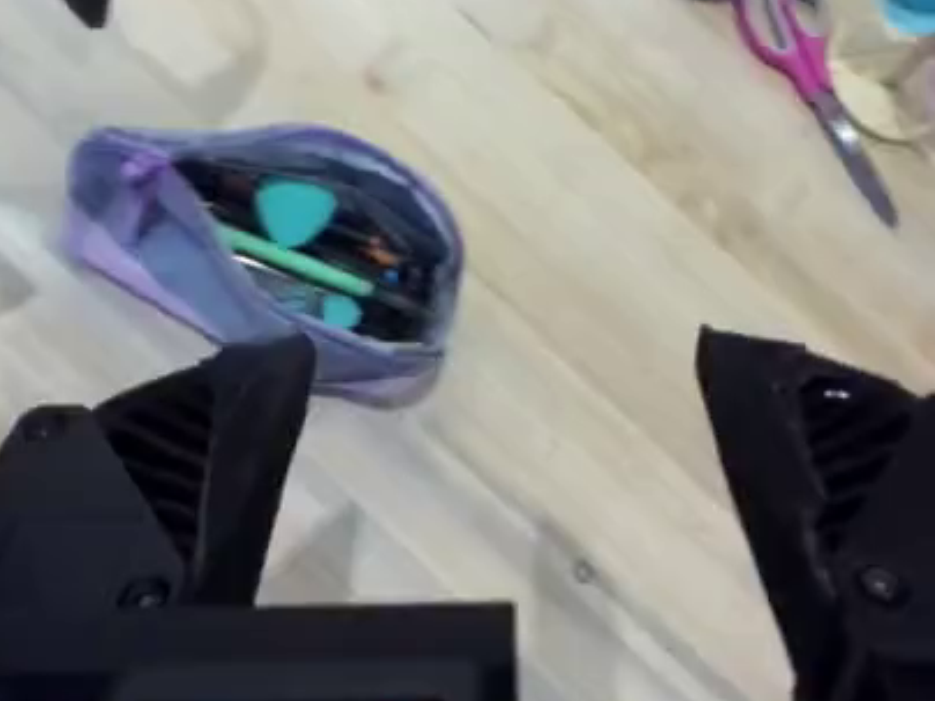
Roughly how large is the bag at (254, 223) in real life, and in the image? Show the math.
True size ≈ 20.5 cm
Edges: (86, 139), (450, 321)
Size in pixels = √((450 - 86)² + (321 - 139)²) = 407 px
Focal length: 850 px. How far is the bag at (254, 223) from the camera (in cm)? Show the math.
Depth = focal length × true size / size in pixels = 850 × 20.5 / 407 = 42.8 cm
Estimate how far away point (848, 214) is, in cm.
60.3
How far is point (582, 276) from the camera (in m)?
0.540
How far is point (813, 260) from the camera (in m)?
0.584
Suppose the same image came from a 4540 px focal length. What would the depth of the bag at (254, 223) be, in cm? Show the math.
Depth = focal length × true size / size in pixels = 4540 × 20.5 / 407 = 228.7 cm
